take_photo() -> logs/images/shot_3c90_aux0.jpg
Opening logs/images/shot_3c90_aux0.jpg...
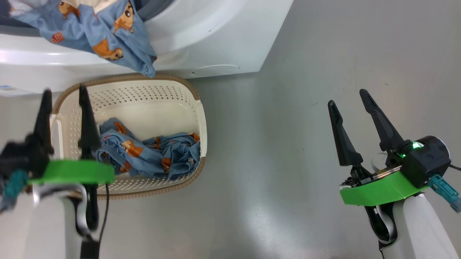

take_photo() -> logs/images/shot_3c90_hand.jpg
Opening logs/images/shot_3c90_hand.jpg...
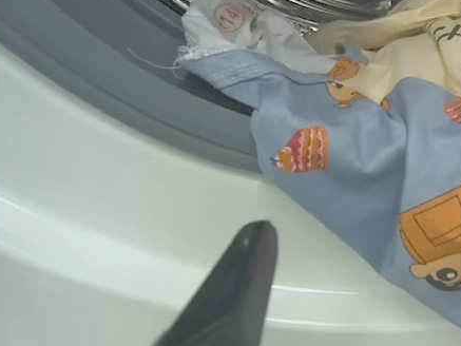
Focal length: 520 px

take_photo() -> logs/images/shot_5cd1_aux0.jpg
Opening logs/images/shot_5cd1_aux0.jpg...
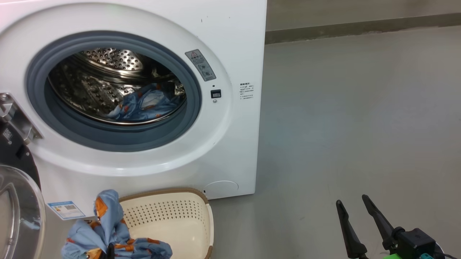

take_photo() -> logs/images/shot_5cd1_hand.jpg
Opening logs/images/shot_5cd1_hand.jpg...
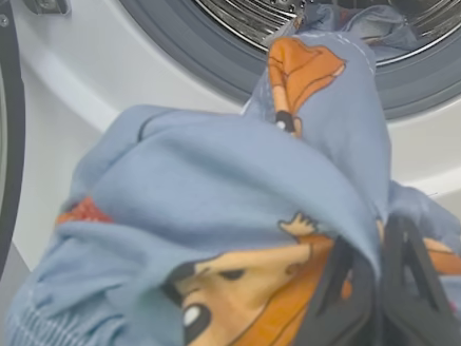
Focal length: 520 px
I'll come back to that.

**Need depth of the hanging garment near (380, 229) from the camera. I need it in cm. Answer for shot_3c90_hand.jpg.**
19.2

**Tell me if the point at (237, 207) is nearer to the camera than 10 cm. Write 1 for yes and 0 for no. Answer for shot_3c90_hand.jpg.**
0

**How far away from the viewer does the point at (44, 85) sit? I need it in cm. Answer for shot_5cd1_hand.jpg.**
38.9

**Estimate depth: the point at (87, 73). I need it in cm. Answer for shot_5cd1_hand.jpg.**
39.6

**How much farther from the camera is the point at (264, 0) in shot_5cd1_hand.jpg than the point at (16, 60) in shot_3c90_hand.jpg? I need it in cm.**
27.5

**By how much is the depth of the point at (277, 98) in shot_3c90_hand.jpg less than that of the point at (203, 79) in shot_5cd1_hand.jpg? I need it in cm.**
21.2

